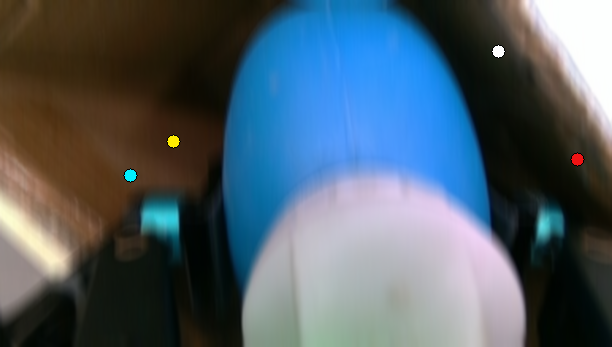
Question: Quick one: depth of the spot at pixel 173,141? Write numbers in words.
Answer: Fourteen centimetres.

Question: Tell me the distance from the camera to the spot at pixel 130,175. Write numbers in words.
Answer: Ten centimetres.

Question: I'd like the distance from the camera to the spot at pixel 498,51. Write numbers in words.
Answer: Seven centimetres.

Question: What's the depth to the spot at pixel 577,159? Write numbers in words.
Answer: Seven centimetres.

